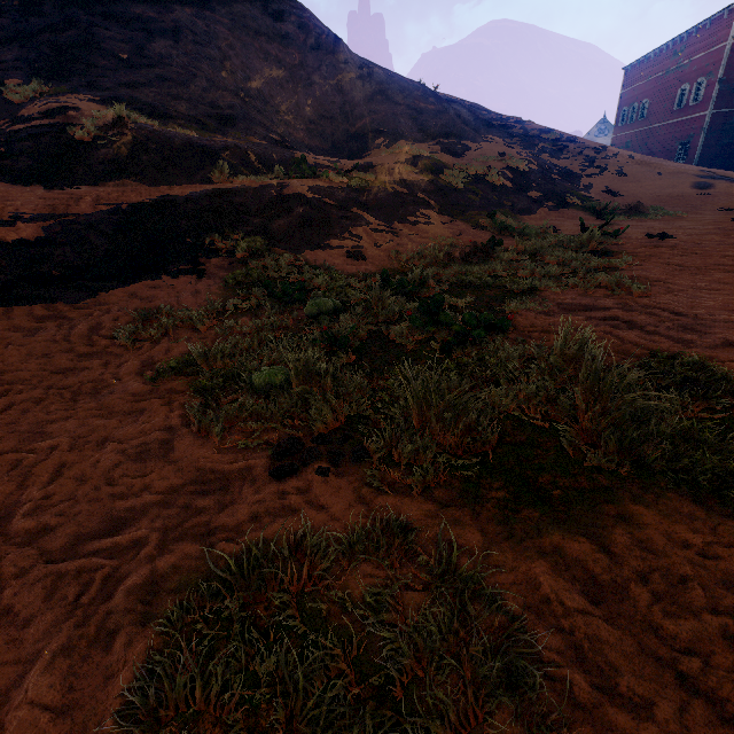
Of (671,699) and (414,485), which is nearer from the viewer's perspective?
(671,699)

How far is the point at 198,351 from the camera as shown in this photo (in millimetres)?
3514

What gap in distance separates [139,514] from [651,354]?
411cm

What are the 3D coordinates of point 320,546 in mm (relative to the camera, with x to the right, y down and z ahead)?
(-223, 863, 1764)

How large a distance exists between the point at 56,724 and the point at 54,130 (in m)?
10.7

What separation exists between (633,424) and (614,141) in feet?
172

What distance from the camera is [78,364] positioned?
12.8ft

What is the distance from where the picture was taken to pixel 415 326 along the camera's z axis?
4.18m

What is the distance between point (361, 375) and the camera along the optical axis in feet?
10.2

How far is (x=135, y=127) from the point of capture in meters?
8.30

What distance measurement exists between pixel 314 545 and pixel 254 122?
14.7 meters

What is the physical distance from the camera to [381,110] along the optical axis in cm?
1792

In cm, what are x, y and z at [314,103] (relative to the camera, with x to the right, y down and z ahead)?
(-236, -1192, 1662)

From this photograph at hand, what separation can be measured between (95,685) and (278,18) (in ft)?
73.7

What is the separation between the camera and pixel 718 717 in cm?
114

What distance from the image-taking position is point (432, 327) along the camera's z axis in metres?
3.89

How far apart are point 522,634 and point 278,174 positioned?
10.8 metres

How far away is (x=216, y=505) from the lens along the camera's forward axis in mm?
2053

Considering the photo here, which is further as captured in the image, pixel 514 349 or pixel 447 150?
pixel 447 150

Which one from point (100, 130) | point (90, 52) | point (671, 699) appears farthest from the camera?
point (90, 52)

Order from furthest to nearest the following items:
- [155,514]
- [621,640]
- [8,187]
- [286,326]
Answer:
[8,187]
[286,326]
[155,514]
[621,640]

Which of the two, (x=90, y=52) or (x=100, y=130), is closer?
(x=100, y=130)

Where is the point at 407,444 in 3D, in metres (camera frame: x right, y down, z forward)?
(0.26, 0.50, 2.35)
